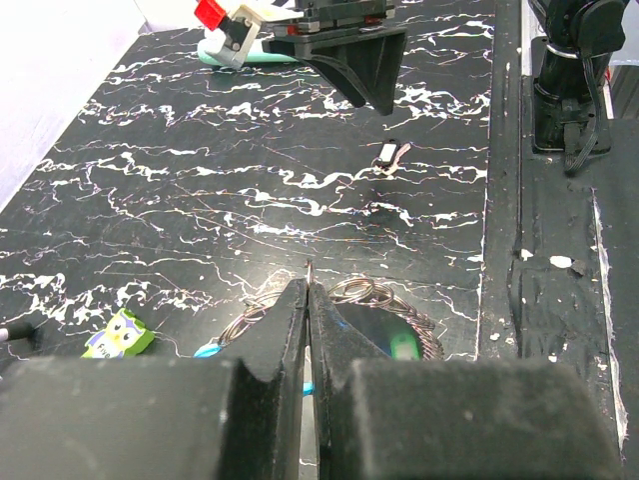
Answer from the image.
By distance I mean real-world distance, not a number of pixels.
| Euclidean the spot at pixel [595, 351]–the spot at pixel [165, 171] | 0.537 m |
| closest to lens, the spot at pixel [522, 308] or the spot at pixel [421, 232] | the spot at pixel [522, 308] |
| the spot at pixel [195, 64] depth (from camera) | 0.705 m |
| larger camera distance the spot at pixel [165, 171] or the spot at pixel [595, 351] | the spot at pixel [165, 171] |
